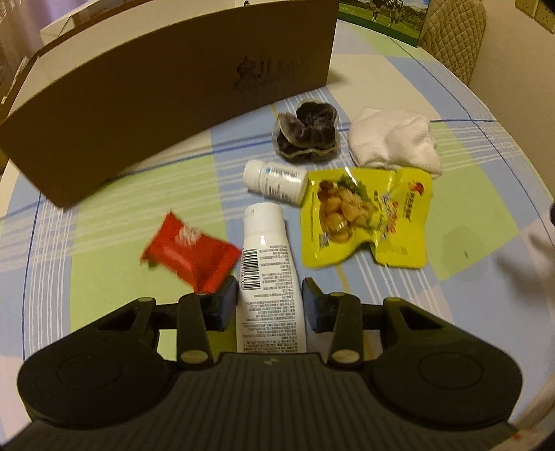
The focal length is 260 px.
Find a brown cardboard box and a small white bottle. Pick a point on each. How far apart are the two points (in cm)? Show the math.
Brown cardboard box: pixel (167, 104), depth: about 19.4 cm
Small white bottle: pixel (278, 180), depth: about 18.7 cm
Difference across the image: about 11.7 cm
Depth difference = 19.4 - 18.7 = 0.7 cm
Total distance = sqrt(difference across the image^2 + depth difference^2) = sqrt(11.7^2 + 0.7^2) = 11.7 cm
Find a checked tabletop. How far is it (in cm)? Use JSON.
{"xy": [486, 278], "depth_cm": 16.4}
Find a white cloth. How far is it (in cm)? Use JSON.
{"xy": [394, 144], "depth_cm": 19.0}
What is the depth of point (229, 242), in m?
0.188
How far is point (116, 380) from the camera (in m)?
0.045
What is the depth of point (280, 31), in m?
0.189
